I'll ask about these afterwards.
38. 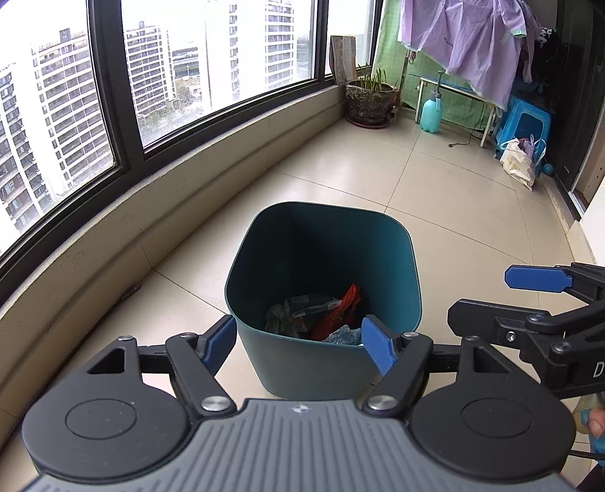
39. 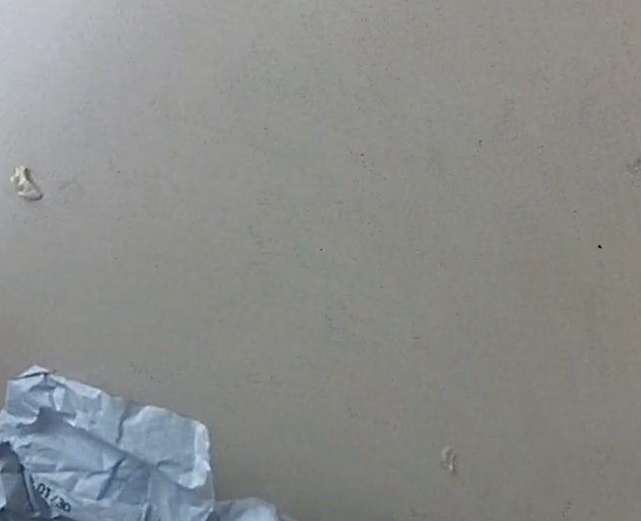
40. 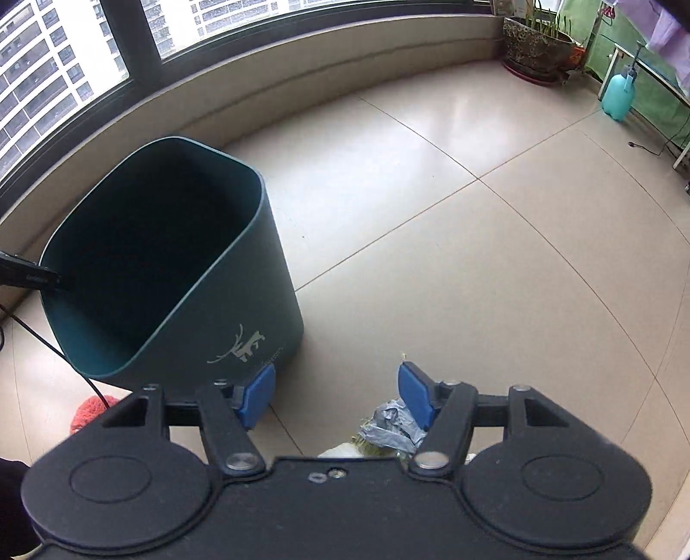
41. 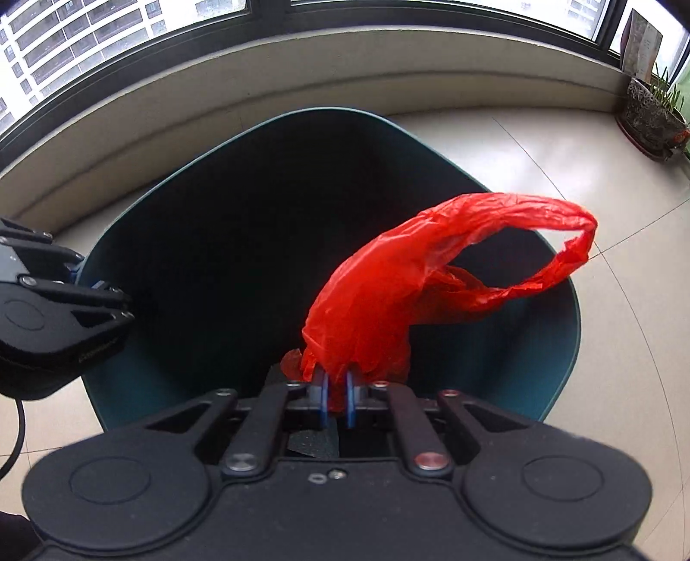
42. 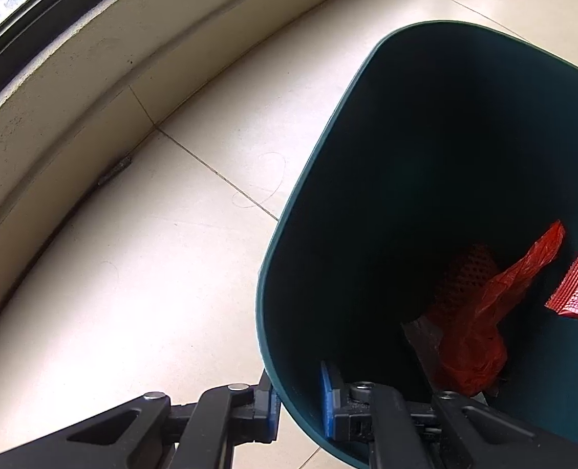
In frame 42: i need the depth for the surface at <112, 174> Roughly 0.533m.
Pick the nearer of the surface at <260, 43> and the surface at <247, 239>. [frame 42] The surface at <247, 239>.
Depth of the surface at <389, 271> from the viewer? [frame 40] Roughly 0.560m.
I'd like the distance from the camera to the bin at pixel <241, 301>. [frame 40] Roughly 0.268m.
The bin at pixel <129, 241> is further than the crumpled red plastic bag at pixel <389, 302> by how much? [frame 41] Roughly 0.033m.
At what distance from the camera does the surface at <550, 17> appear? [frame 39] Roughly 0.256m.
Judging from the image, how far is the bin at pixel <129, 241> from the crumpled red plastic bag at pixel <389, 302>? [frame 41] Roughly 0.145m.
